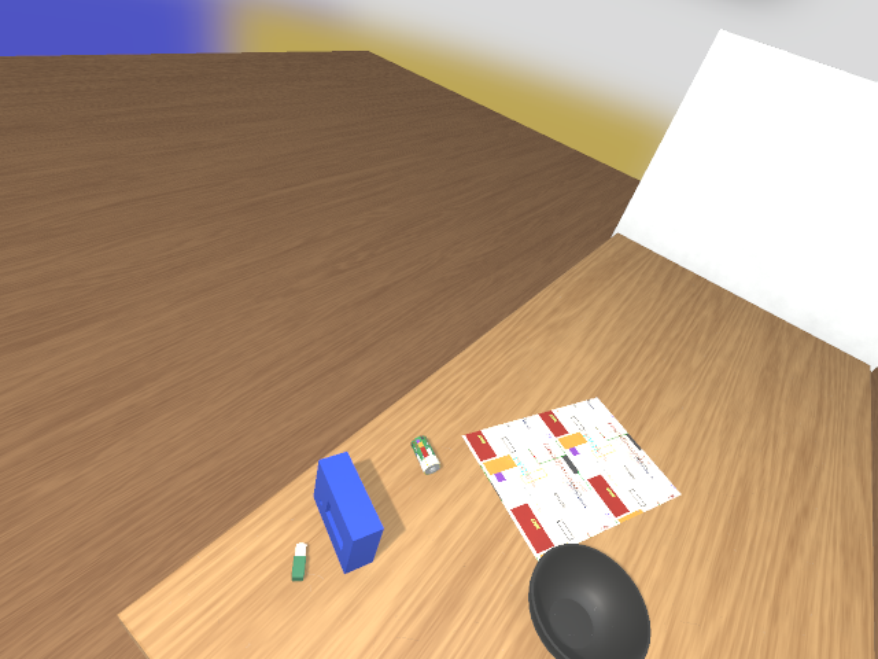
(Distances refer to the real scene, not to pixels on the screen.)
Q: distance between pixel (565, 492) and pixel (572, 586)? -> 6 inches
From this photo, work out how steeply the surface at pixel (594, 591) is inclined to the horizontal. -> 46 degrees
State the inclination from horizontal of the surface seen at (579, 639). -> 0 degrees
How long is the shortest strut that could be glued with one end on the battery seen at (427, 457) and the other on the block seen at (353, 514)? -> 4 inches
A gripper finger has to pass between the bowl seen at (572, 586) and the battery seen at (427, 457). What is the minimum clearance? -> 7 inches
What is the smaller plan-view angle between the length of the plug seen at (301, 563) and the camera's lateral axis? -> 85 degrees
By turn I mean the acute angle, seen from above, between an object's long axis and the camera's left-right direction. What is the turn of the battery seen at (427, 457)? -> 65 degrees
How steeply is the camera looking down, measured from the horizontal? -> 39 degrees
